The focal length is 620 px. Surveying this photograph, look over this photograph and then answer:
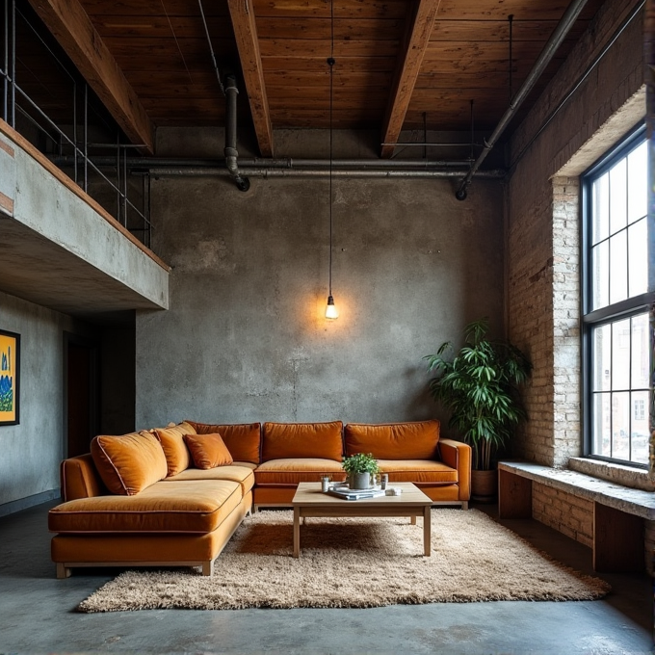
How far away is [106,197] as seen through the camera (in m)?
7.28

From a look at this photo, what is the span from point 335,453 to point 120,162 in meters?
4.06

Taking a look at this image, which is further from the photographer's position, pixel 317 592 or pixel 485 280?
pixel 485 280

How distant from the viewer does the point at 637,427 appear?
4617mm

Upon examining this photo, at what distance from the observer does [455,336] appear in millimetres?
7223

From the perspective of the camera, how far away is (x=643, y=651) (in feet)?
8.94

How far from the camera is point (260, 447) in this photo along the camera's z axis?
22.0 ft

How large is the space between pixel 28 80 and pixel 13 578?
4591mm

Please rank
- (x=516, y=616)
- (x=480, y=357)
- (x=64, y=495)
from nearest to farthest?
(x=516, y=616) < (x=64, y=495) < (x=480, y=357)

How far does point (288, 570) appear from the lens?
3994 millimetres

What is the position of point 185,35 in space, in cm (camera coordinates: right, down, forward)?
(-122, -252, 534)

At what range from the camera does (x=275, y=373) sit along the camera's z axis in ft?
23.4

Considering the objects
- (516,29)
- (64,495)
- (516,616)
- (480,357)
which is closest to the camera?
(516,616)

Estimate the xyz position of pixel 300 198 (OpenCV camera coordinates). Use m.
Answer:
(-0.32, -1.51, 7.27)

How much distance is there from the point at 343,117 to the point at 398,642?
5.66 metres

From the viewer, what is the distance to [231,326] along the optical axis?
7.19m

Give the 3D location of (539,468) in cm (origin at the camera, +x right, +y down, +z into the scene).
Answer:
(188, 125, 550)

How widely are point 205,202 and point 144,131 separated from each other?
1009 mm

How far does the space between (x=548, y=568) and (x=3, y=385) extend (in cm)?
521

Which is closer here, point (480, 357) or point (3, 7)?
point (3, 7)

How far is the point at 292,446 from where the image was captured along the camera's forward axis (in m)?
6.62

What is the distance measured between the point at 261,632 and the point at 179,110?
18.5 ft

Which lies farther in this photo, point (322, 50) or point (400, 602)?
point (322, 50)
